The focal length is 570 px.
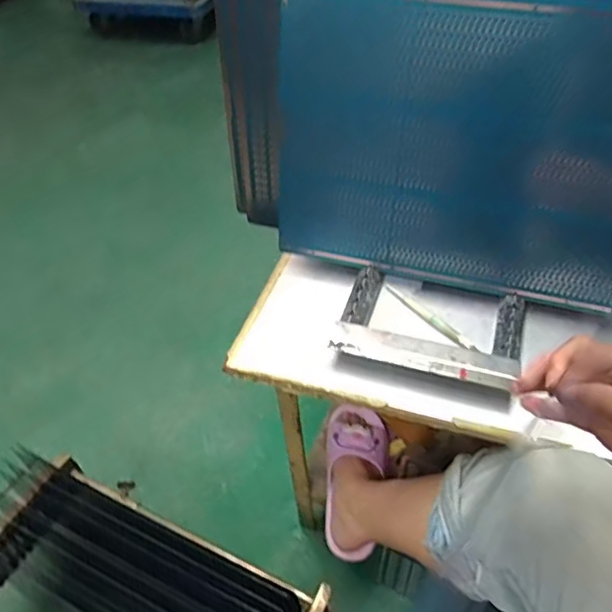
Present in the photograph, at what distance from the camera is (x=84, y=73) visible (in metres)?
2.240

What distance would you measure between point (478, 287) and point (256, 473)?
2.138ft

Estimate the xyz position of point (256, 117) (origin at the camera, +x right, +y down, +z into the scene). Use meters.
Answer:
(-0.058, -0.222, 0.664)

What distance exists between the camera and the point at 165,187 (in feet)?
5.871

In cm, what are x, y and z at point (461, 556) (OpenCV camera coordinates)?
(15.7, 25.1, 56.9)

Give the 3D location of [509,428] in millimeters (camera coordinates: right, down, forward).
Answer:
(208, 125, 572)

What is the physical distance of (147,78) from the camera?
2.241 m

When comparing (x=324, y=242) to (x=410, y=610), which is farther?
(x=410, y=610)

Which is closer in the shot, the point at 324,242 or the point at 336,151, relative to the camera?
the point at 336,151

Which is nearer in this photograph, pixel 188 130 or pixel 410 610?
pixel 410 610

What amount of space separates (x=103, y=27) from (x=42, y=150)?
0.913 meters

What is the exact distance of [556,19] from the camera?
490mm

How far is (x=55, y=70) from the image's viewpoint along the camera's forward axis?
225.8 cm

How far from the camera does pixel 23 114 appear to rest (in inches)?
82.11

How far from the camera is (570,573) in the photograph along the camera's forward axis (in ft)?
1.520

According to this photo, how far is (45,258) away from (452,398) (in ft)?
4.449

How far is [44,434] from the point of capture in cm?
116.5

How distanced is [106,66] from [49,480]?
1955 mm

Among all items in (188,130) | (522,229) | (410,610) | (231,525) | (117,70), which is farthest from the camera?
(117,70)

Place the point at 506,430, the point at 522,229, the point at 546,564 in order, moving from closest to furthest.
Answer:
the point at 546,564 → the point at 506,430 → the point at 522,229

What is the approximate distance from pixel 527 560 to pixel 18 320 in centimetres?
135.5

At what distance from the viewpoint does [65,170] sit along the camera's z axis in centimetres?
187.3

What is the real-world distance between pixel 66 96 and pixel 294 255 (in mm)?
1814
